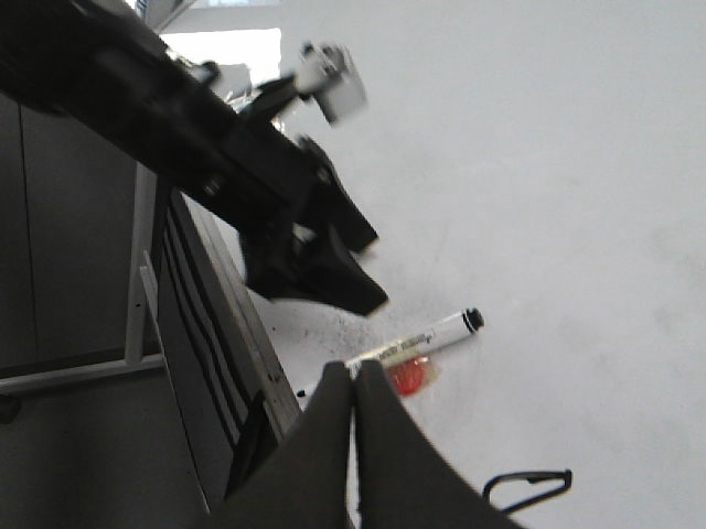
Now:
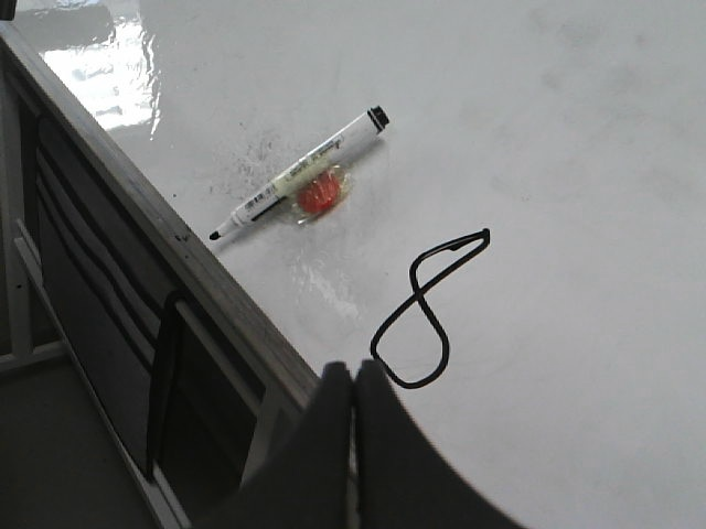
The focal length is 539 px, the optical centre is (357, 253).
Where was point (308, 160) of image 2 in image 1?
[398, 347]
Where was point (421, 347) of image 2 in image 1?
out of view
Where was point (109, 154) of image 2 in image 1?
[224, 268]
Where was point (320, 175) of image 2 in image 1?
[407, 362]
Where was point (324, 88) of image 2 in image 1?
[426, 255]
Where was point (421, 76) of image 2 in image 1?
[525, 270]
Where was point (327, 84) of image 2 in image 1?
[429, 250]
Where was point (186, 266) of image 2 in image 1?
[274, 411]
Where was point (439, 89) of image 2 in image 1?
[541, 291]
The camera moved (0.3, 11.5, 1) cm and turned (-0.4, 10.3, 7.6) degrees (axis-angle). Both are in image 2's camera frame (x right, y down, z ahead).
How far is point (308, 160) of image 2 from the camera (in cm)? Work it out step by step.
In image 1: (398, 347)
Lens distortion: small
Without the rotation = (398, 347) rotated by (0.4, -10.3, -7.6) degrees = (313, 343)
Disparity in y = 343 − 160 = 183 px
Pixels from centre = 343 − 253 = 90 px
Depth = (focal length × move down − pixels from centre × move ahead) / disparity = (539 × 11.5 − 90 × 1) / 183 = (6198.5 − 90) / 183 = 6108.5 / 183 = 33.4 cm
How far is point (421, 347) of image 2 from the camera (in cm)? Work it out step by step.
In image 1: out of view, so can't triangulate
Depth ≈ 28.5 cm
